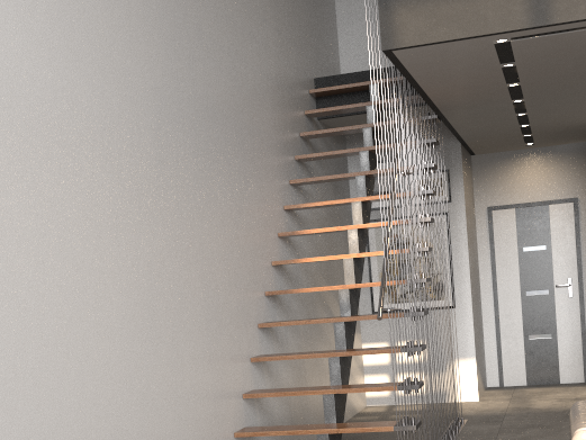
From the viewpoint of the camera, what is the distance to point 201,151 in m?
6.22

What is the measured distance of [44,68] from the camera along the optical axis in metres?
4.38

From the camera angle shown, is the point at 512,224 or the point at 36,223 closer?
the point at 36,223

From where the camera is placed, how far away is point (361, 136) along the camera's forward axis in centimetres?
1056

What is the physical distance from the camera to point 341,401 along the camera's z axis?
6.49m

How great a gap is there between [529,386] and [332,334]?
9.99ft

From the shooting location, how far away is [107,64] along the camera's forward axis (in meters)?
5.02

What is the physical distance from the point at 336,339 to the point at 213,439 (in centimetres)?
133

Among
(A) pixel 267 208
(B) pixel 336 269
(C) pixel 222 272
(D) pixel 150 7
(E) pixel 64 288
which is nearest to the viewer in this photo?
(E) pixel 64 288

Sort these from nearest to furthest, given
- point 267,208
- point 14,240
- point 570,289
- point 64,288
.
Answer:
1. point 14,240
2. point 64,288
3. point 267,208
4. point 570,289

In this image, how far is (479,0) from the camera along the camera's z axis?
571 centimetres

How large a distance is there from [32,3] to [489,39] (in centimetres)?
268

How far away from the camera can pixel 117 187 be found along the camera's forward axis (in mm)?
4956

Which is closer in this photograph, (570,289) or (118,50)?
(118,50)

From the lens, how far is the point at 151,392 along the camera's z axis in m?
5.06

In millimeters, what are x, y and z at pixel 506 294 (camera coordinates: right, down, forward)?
(2421, 851, 11242)

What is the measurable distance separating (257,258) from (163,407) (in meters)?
2.10

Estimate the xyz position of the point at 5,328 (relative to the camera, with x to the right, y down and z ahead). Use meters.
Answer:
(-1.13, 0.42, 3.79)

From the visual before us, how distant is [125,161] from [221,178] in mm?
1483

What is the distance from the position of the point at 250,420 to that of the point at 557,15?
315 cm

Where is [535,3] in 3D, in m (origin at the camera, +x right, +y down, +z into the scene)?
(1.32, -1.15, 5.63)

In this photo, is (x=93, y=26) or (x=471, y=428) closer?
(x=93, y=26)

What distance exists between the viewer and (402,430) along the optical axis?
594 cm
